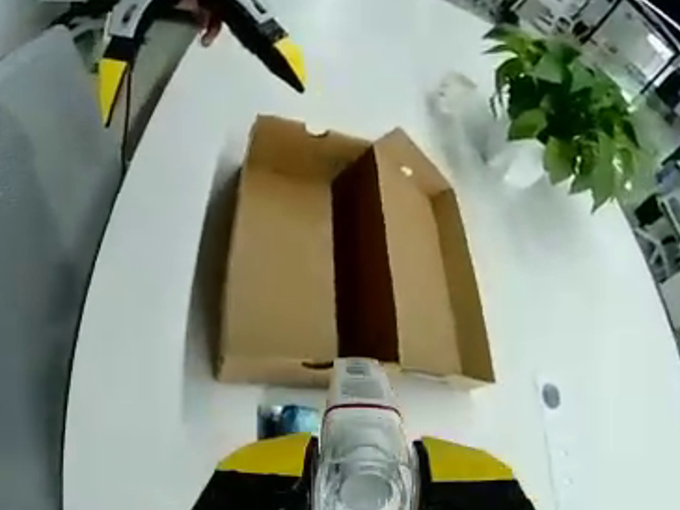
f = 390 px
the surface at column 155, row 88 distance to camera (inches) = 64
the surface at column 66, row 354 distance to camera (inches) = 13
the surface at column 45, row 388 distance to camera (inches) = 11
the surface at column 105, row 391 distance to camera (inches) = 12
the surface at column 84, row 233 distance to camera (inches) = 15
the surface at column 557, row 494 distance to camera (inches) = 16
